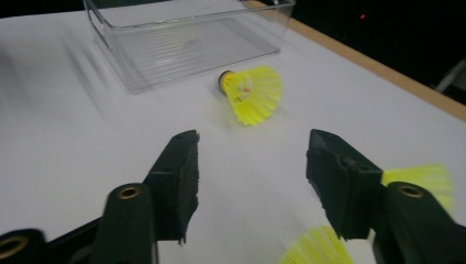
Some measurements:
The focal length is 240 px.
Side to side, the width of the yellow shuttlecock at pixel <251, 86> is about 5.8 cm.
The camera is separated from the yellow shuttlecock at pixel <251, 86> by 26.1 cm.
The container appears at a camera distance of 26.2 cm.
